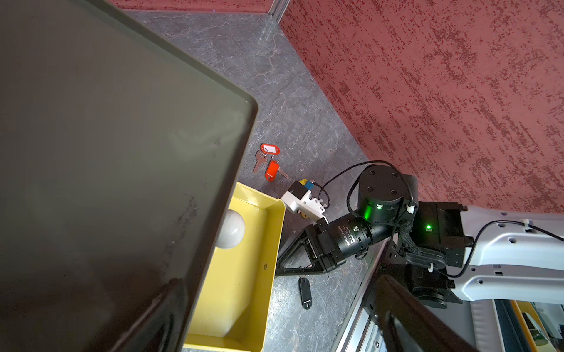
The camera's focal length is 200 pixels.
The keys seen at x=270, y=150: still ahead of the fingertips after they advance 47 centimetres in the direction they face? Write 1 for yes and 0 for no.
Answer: 0
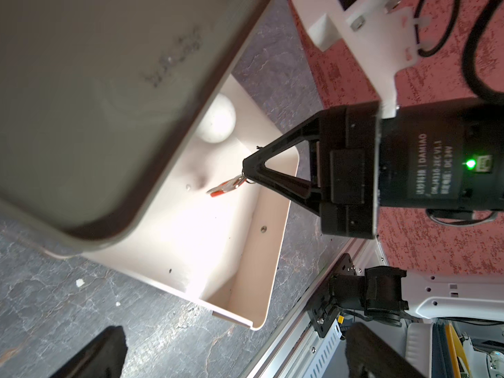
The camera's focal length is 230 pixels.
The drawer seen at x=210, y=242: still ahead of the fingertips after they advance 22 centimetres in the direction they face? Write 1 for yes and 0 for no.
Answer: 0
